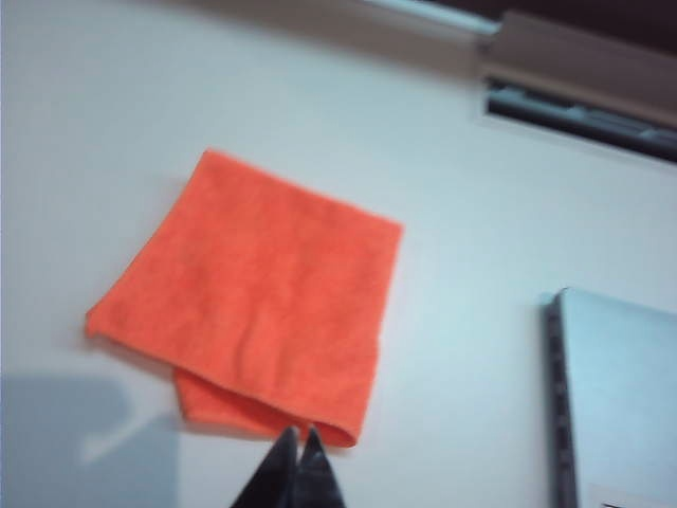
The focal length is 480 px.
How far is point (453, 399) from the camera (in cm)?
30.7
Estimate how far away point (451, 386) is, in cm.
31.1
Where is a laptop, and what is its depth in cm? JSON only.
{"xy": [614, 397], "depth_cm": 30.5}
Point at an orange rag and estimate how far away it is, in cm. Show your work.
Pixel: (255, 323)
Edge pixels: (133, 261), (377, 357)
Apparent size = √((377 − 133)² + (357 − 261)²) = 262 px
Real size ≈ 16.4 cm
Depth = focal length × real size ÷ apparent size = 480 × 16.4 ÷ 262 = 30.0 cm
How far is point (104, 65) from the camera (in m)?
0.417
